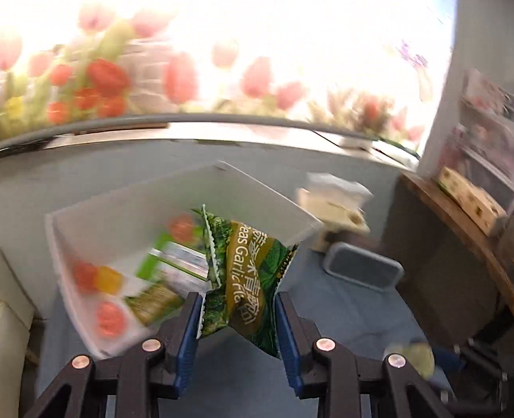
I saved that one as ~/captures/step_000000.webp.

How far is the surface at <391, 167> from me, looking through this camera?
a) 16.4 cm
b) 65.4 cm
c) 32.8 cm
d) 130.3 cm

b

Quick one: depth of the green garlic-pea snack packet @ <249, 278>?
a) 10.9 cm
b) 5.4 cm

a

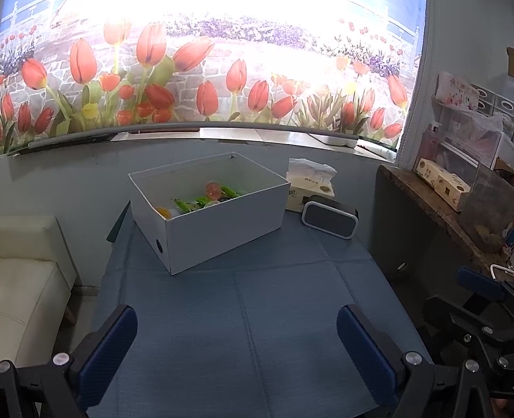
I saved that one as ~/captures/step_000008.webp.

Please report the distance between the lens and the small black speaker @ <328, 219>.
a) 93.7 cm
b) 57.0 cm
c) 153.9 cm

b

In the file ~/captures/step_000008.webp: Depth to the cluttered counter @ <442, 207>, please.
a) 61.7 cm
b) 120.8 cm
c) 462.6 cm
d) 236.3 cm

a

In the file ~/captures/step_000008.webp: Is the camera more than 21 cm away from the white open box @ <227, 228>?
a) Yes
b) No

a

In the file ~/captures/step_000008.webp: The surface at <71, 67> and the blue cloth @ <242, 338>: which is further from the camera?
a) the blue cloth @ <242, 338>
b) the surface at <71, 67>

b

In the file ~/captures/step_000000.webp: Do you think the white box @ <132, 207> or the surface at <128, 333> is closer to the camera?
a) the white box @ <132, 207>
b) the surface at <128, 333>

b

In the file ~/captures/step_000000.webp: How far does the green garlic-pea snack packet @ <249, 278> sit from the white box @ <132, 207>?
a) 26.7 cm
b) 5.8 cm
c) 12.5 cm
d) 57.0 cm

a

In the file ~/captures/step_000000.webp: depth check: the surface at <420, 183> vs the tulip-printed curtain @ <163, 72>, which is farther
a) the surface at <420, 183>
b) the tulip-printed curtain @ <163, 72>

a

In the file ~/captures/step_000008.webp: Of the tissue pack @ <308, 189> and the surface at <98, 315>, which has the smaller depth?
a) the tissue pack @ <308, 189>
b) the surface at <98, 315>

b

